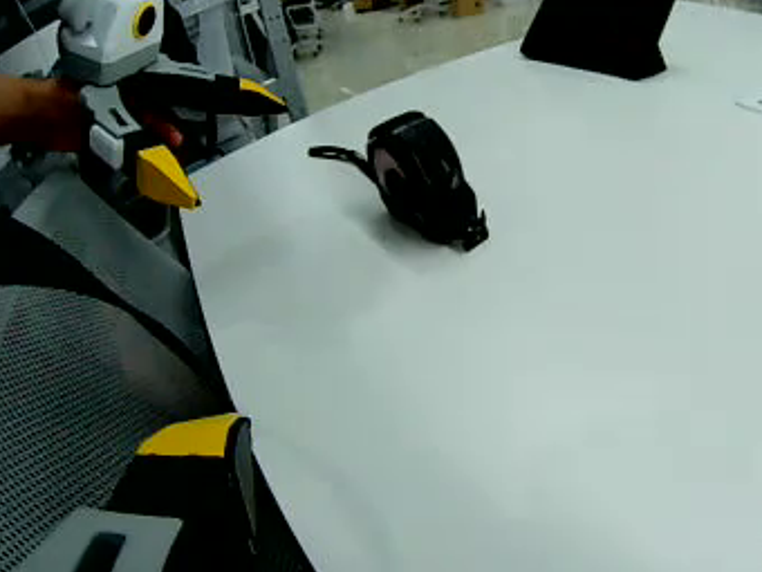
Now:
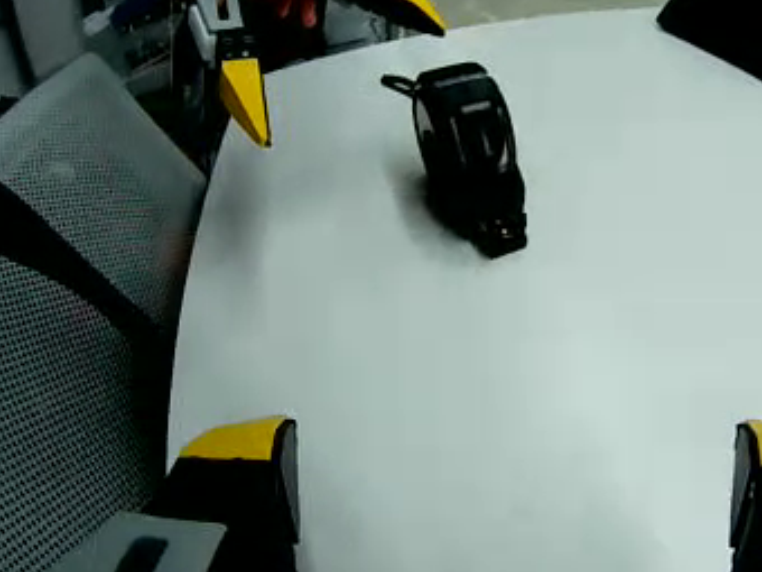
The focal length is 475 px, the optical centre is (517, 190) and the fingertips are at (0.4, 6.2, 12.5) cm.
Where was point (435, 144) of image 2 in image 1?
[402, 177]
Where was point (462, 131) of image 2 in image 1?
[424, 161]
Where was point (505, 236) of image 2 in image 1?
[473, 232]
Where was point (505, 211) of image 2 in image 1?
[467, 215]
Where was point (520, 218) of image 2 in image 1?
[479, 217]
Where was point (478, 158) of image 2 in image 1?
[439, 178]
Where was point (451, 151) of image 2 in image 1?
[418, 179]
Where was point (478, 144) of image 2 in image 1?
[438, 168]
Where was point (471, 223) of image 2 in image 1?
[443, 230]
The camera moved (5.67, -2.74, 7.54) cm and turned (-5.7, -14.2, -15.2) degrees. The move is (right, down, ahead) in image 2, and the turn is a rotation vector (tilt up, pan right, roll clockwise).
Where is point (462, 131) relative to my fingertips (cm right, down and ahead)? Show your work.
Same point in image 1: (424, 161)
Lens distortion: small
Corrected for the turn = (424, 161) rotated by (5.7, 14.2, 15.2) degrees = (558, 106)
Shift in x = 558 − 462 = 96 px
Pixels from centre = 558 − 517 = 41 px
Depth = (focal length × move right − pixels from centre × move ahead) ÷ shift = (475 × 5.67 − 41 × 7.54) ÷ 96 = (2693.25 − 309.14) ÷ 96 = 2384.11 ÷ 96 = 24.8 cm
Right of the camera = (x − centre x) × depth ÷ focal length = (462 − 517) × 24.8 ÷ 475 = -2.9 cm
Down from the camera = (y − centre y) × depth ÷ focal length = (131 − 190) × 24.8 ÷ 475 = -3.1 cm
Offset = (right, down, depth) − fingertips = (-2.9, -3.1, 24.8) − (0.4, 6.2, 12.5) = (-3.3, -9.3, 12.3) cm
Between the fingers? no
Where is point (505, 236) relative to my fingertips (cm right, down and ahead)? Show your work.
Same point in image 1: (473, 232)
Lens distortion: small
Corrected for the turn = (473, 232) rotated by (5.7, 14.2, 15.2) degrees = (587, 188)
Shift in x = 587 − 505 = 82 px
Pixels from centre = 587 − 517 = 70 px
Depth = (focal length × move right − pixels from centre × move ahead) ÷ shift = (475 × 5.67 − 70 × 7.54) ÷ 82 = (2693.25 − 527.8) ÷ 82 = 2165.45 ÷ 82 = 26.4 cm
Right of the camera = (x − centre x) × depth ÷ focal length = (505 − 517) × 26.4 ÷ 475 = -0.7 cm
Down from the camera = (y − centre y) × depth ÷ focal length = (236 − 190) × 26.4 ÷ 475 = 2.6 cm
Offset = (right, down, depth) − fingertips = (-0.7, 2.6, 26.4) − (0.4, 6.2, 12.5) = (-1.1, -3.6, 13.9) cm
Between the fingers? no
